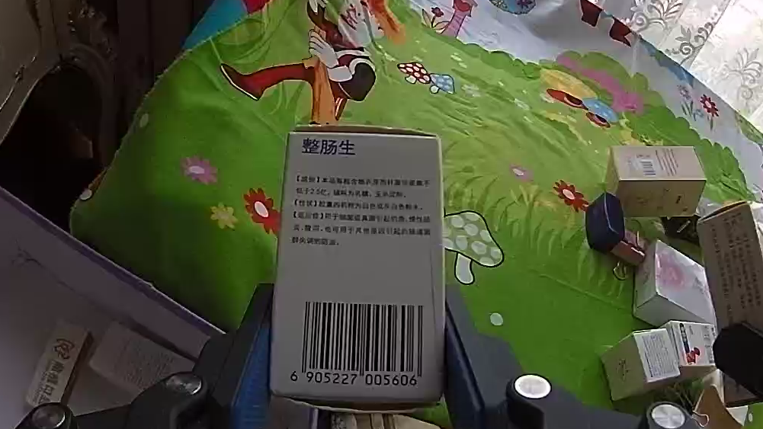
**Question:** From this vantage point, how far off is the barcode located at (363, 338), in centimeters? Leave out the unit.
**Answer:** 10

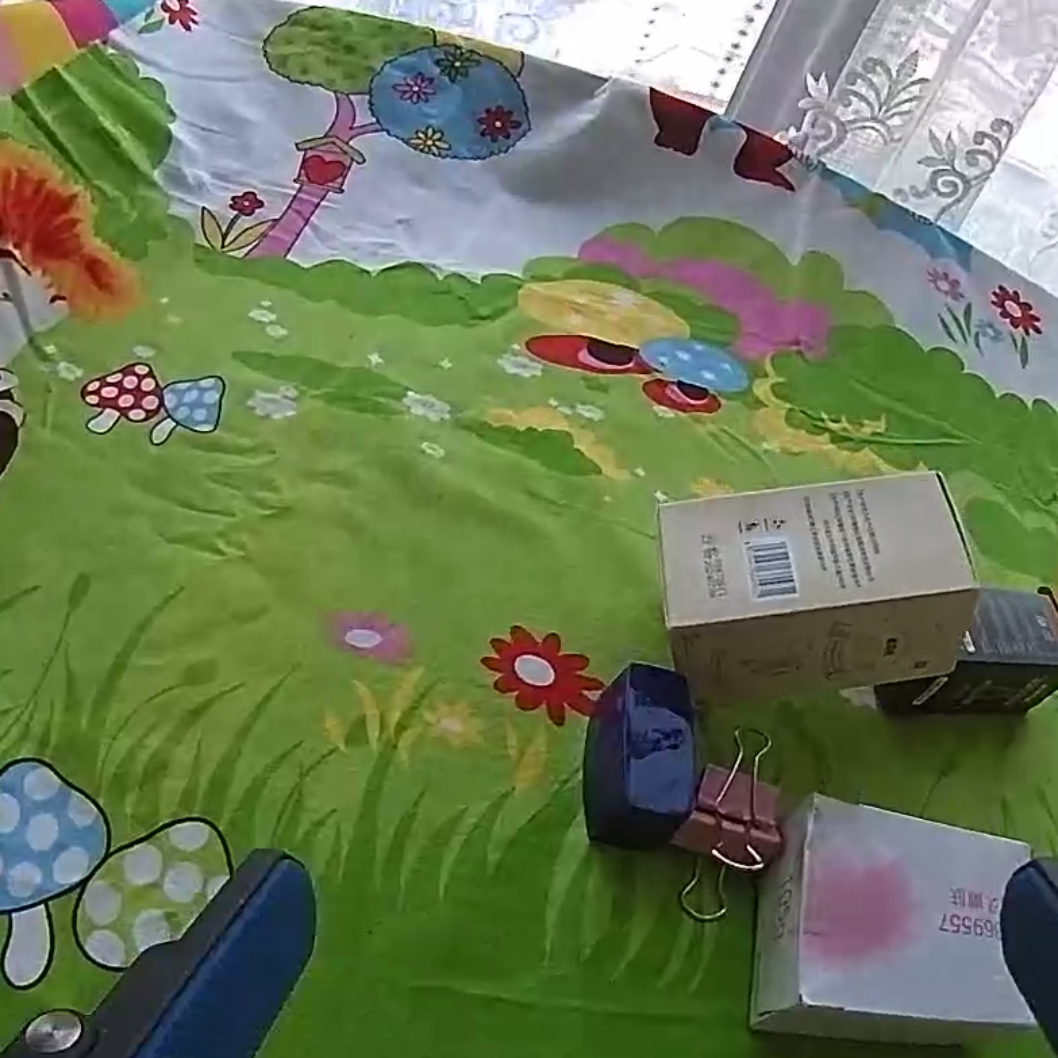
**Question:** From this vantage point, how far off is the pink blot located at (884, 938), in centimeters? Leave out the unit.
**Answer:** 22

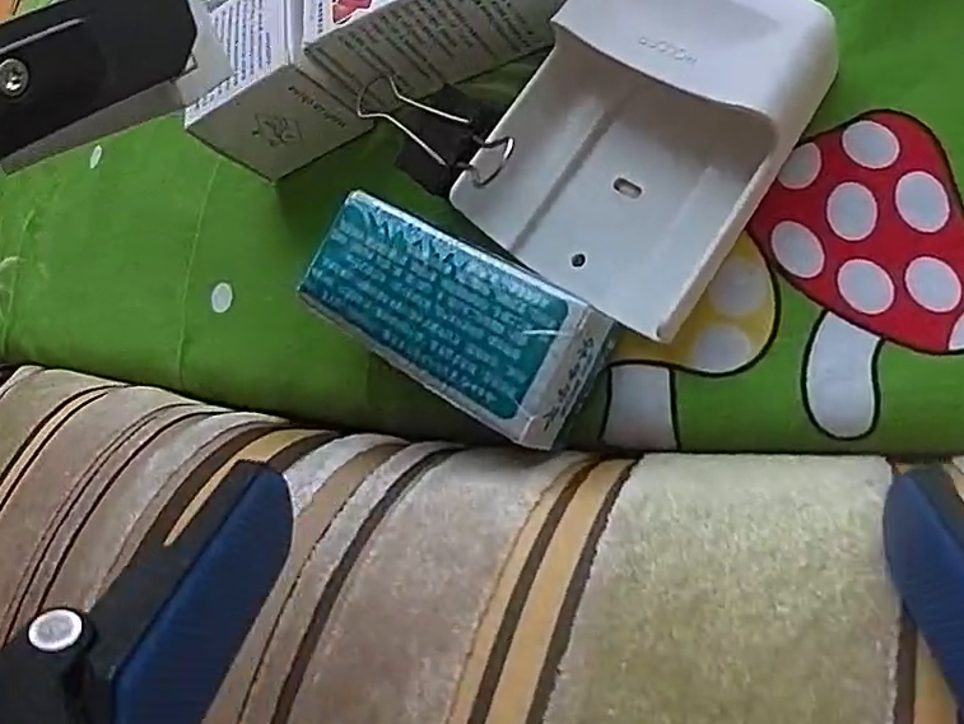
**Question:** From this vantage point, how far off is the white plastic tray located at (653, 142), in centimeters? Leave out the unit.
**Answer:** 19

